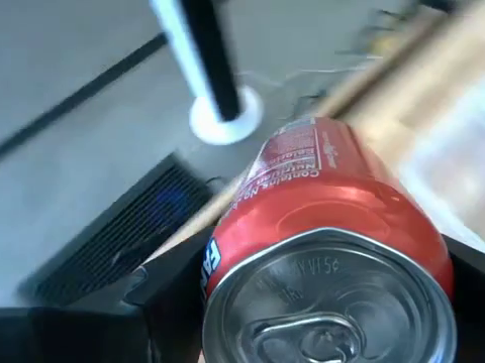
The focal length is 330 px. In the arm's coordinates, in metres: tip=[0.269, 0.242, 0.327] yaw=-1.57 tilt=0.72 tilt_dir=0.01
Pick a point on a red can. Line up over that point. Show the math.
Red can: pixel (327, 232)
Where the gripper would land: (319, 241)
Gap right in the image: about -0.001 m
Gap up in the image: about -0.006 m (measured in the arm's xy plane; from this camera angle, the point appears above the landing spot)
Image right, in the arm's axes = (cos(yaw), sin(yaw)) = (cos(-1.57), sin(-1.57)) = (0.001, -1.000)
Image up, in the arm's axes = (-sin(yaw), cos(yaw)) = (1.000, 0.001)
Move = gap right * image right + gap up * image up = -0.001 * (0.001, -1.000) + (-0.006) * (1.000, 0.001) = (-0.006, 0.001) m
Goal = tip + move = (0.269, 0.242) + (-0.006, 0.001) = (0.263, 0.243) m
Length of the move = sqrt((-0.006)^2 + 0.001^2) = 0.006 m
Lined up already (within 0.02 m)? 0.006 < 0.02, so yes
